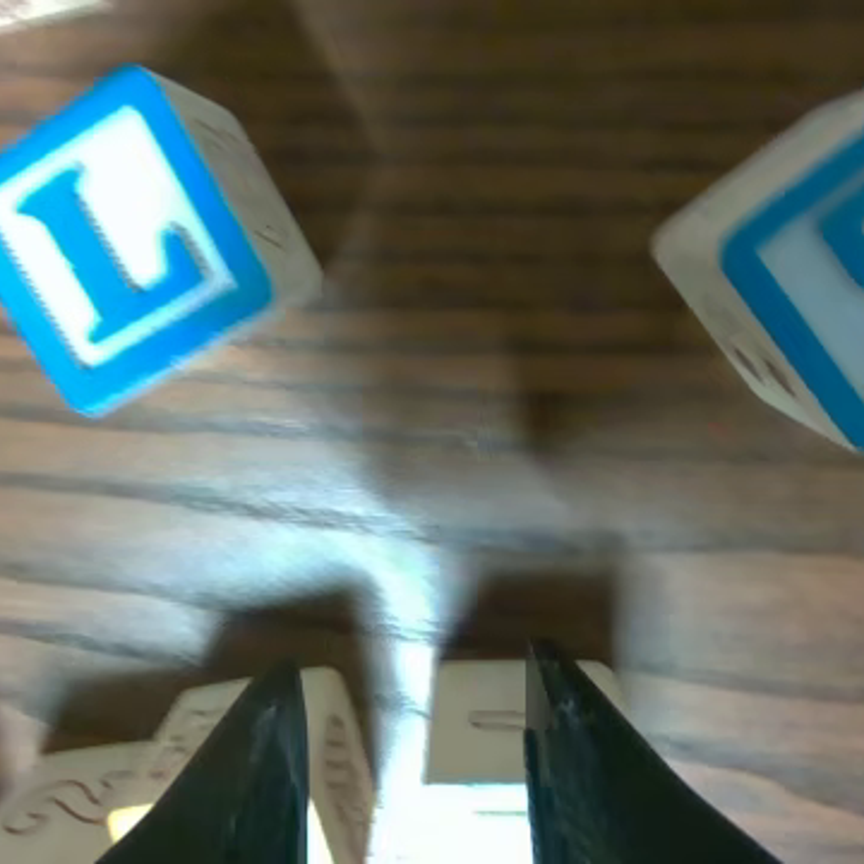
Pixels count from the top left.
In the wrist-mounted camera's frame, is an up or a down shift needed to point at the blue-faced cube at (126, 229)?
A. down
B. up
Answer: B
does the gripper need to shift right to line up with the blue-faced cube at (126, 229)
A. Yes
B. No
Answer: B
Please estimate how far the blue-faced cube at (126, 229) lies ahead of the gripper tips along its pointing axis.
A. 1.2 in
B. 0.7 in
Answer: B
